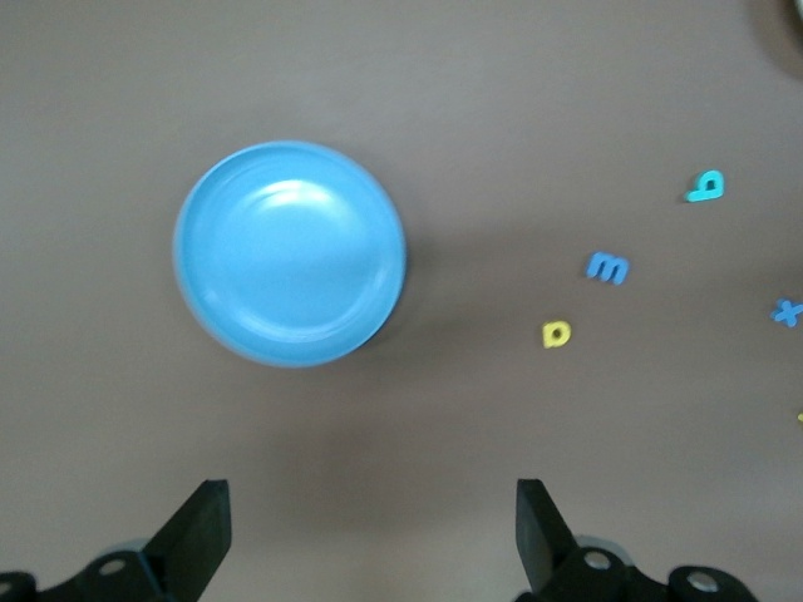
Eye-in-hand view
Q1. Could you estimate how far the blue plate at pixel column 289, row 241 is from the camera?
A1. 0.44 m from the camera.

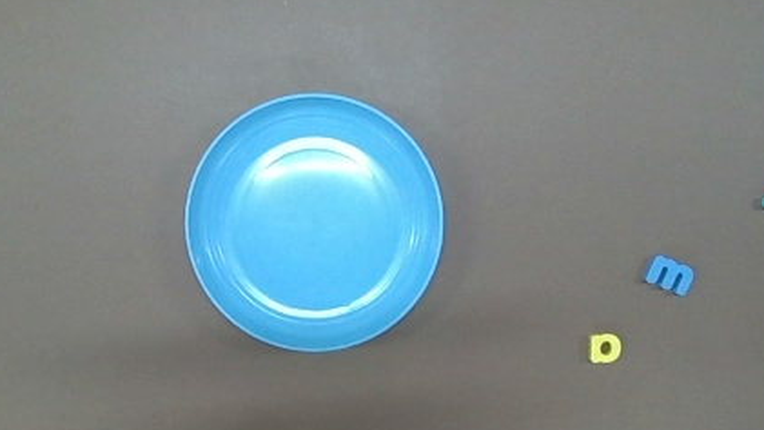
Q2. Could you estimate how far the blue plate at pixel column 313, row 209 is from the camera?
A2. 0.55 m from the camera.

